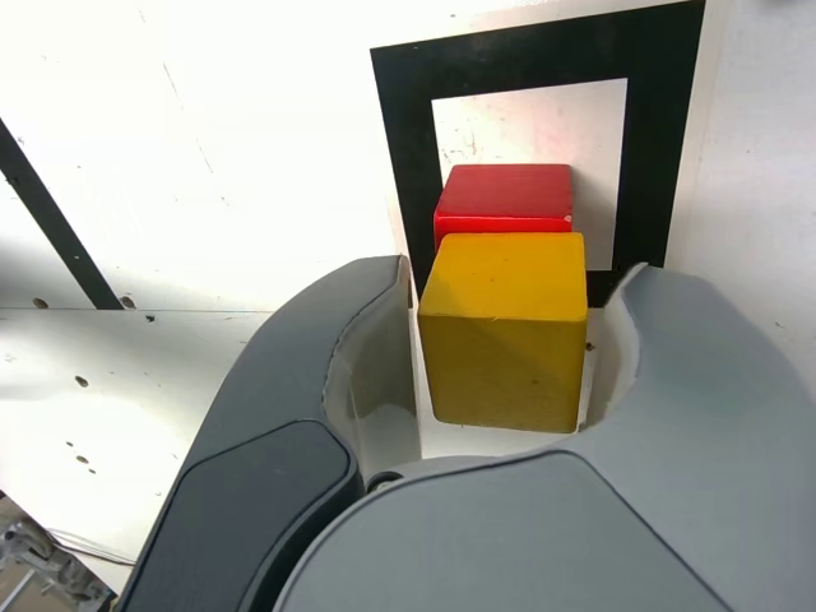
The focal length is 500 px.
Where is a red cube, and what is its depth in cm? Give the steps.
Location: (488, 198)
Opposite edges: (436, 208), (570, 191)
Apparent size = sqrt((570 - 436)^2 + (208 - 191)^2) = 135 px
True size ≈ 4.2 cm
Distance = focal length * true size / apparent size = 500 * 4.2 / 135 = 15.6 cm
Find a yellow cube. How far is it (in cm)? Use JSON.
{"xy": [502, 305], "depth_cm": 11.6}
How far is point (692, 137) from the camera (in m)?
0.156
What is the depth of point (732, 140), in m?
0.154
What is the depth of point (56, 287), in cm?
27.6
